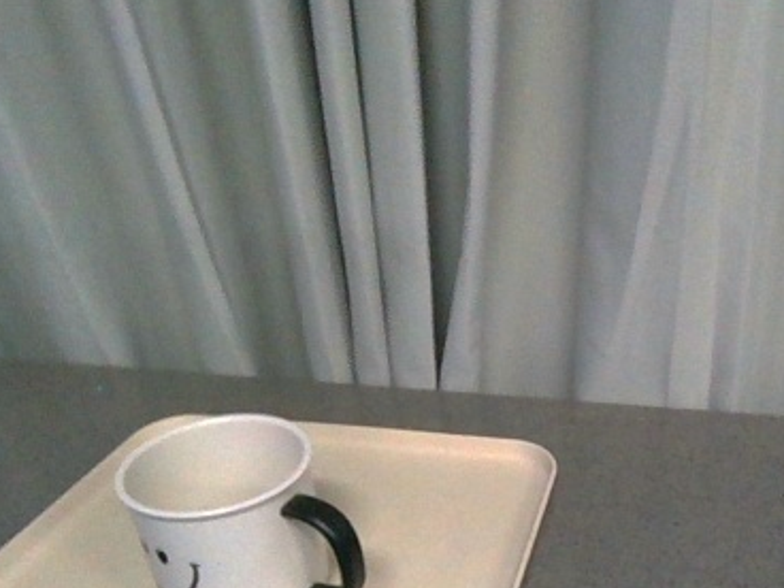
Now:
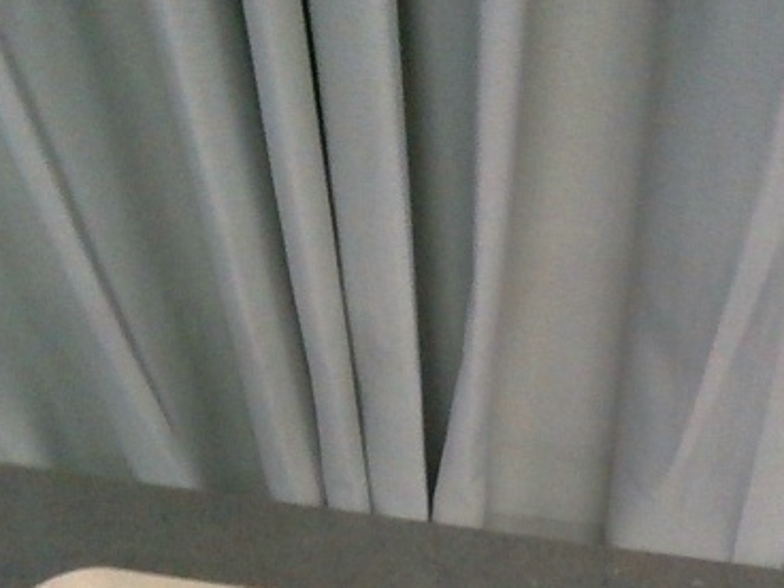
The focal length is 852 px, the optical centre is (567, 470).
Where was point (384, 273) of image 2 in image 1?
[405, 185]
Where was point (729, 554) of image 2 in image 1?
[665, 400]
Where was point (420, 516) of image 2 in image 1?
[430, 386]
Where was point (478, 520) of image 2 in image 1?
[475, 386]
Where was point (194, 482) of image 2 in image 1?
[255, 372]
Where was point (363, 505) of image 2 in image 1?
[385, 380]
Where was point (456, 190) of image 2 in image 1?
[456, 122]
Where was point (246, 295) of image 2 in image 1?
[303, 207]
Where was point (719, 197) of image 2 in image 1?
[635, 112]
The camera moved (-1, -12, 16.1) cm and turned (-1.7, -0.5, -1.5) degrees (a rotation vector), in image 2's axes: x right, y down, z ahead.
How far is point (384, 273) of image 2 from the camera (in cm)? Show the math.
In image 1: (405, 185)
Lens distortion: small
With the camera's turn undone = (405, 185) rotated by (1.7, 0.5, 1.5) degrees = (419, 153)
Parallax in y = 153 - 273 = -120 px
Pixels from centre = 153 - 470 = -317 px
Depth = (focal length × move down - pixels from centre × move ahead) / parallax = (852 × (-12) - (-317) × 16.1) / (-120) = (-10224 - (-5103.7)) / (-120) = -5120.3 / (-120) = 42.7 cm
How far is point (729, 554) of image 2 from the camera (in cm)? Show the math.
In image 1: (665, 400)
Lens distortion: small
With the camera's turn undone = (665, 400) rotated by (1.7, 0.5, 1.5) degrees = (675, 377)
Parallax in y = 377 - 554 = -177 px
Pixels from centre = 377 - 470 = -93 px
Depth = (focal length × move down - pixels from centre × move ahead) / parallax = (852 × (-12) - (-93) × 16.1) / (-177) = (-10224 - (-1497.3)) / (-177) = -8726.7 / (-177) = 49.3 cm
